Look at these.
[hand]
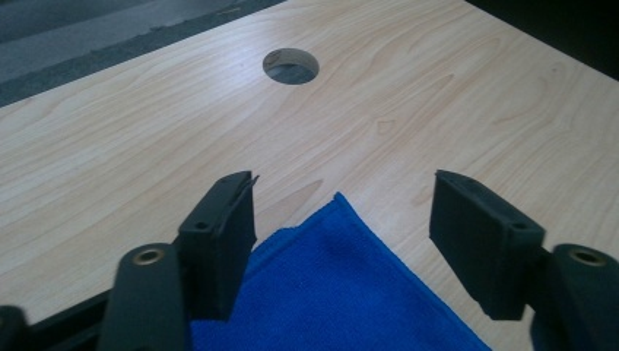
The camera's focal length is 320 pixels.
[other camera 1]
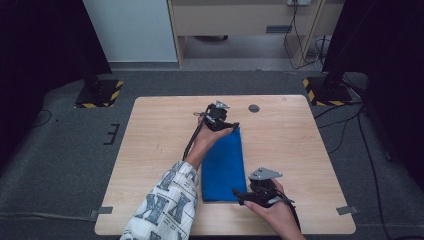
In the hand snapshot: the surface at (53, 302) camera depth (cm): 15.8
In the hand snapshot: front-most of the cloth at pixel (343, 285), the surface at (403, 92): cloth at pixel (343, 285)
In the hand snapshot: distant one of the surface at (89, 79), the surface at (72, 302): surface at (89, 79)
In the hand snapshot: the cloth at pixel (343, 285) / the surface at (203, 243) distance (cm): 12.3
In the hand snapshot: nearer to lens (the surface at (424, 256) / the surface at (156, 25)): surface at (424, 256)
